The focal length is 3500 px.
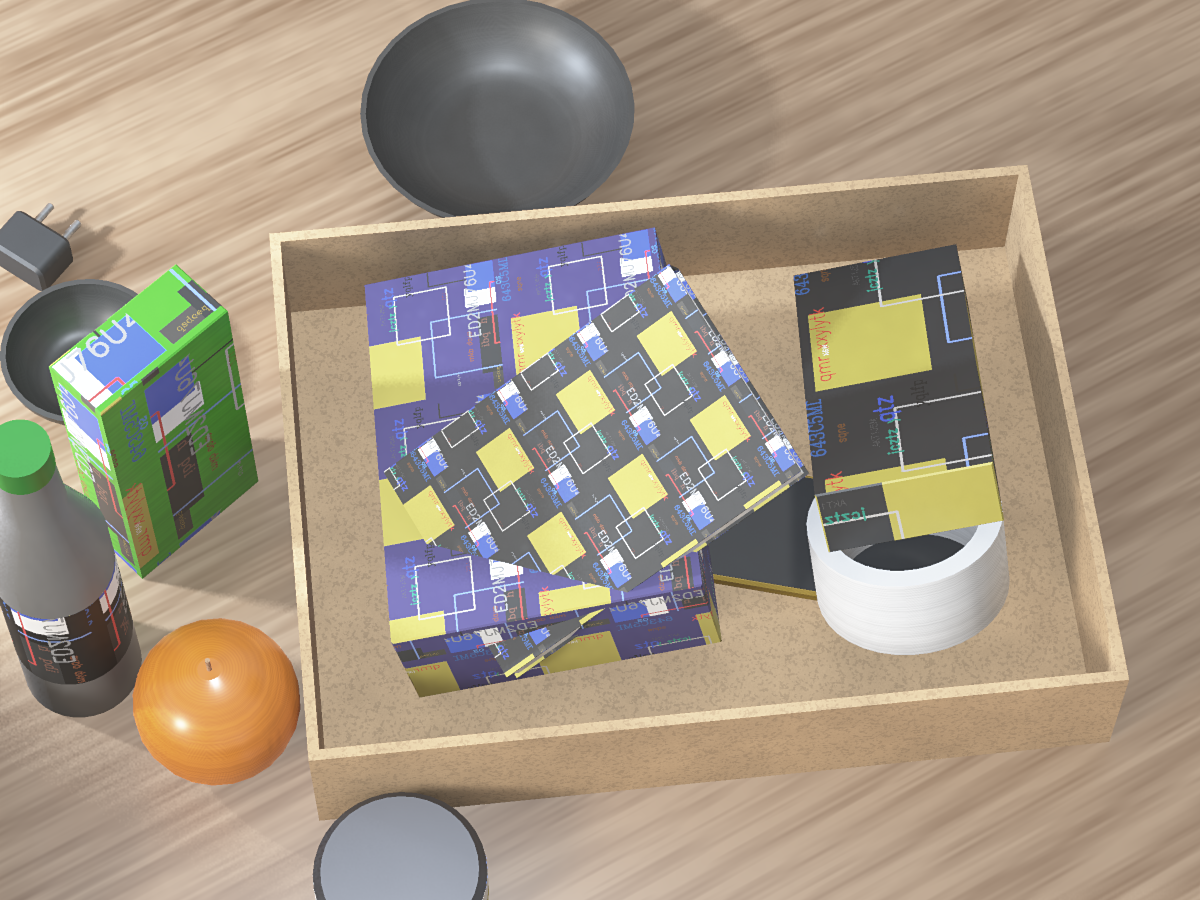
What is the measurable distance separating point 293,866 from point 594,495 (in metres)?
0.239

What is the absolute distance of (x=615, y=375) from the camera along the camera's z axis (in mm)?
1711

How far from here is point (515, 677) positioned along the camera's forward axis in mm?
1749

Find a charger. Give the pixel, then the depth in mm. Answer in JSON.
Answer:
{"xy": [35, 248], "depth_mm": 1882}

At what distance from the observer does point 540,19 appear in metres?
1.948

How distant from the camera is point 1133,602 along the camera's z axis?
1808 millimetres

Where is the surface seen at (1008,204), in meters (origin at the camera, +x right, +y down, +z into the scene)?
(0.218, -0.131, 1.870)

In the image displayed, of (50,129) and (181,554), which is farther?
(50,129)

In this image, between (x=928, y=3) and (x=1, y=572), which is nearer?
(x=1, y=572)

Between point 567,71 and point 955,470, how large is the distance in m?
0.384

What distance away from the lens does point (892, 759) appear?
5.776 ft

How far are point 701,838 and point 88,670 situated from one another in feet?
1.035

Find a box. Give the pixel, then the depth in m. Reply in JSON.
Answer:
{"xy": [158, 418], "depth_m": 1.707}

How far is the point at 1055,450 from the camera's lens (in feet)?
5.950

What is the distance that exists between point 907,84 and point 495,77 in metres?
0.231

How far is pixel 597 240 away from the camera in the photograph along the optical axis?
5.955 ft

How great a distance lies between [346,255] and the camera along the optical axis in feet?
6.046

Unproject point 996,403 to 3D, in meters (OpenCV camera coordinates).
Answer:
(0.211, -0.025, 1.861)

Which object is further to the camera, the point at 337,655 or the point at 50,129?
the point at 50,129
